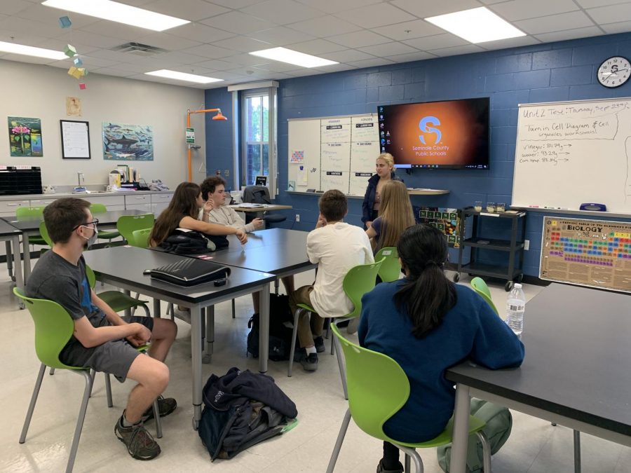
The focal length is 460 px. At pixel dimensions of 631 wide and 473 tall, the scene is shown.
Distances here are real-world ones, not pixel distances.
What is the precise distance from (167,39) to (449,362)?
5051 millimetres

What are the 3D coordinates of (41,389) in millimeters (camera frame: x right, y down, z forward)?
(-1621, 905, 2713)

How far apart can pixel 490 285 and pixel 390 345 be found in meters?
4.35

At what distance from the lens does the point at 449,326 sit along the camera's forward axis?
4.54 feet

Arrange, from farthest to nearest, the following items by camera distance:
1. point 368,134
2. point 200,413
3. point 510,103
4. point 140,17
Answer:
1. point 368,134
2. point 510,103
3. point 140,17
4. point 200,413

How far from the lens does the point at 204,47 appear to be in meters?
5.52

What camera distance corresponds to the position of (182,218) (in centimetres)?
326

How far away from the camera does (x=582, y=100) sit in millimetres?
4840

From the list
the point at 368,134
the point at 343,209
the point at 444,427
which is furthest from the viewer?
the point at 368,134

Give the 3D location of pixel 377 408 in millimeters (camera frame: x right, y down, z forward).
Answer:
(202, 558, 1489)

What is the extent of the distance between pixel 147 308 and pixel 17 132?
195 inches

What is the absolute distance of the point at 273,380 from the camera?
252 centimetres

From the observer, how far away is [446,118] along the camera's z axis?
566 centimetres

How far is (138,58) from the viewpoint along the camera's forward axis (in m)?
6.15

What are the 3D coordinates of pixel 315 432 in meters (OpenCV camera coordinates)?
(0.00, 1.00, 2.34)

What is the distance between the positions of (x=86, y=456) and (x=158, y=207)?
609 centimetres

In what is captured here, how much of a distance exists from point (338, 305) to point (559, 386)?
61.0 inches

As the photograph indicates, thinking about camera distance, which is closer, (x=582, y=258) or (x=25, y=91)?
(x=582, y=258)

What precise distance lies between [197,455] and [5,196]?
5581mm

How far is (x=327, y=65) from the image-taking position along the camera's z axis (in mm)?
6371

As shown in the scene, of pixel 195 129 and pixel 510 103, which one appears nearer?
pixel 510 103

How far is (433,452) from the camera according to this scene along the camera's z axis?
219 centimetres

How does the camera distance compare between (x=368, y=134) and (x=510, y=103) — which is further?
(x=368, y=134)
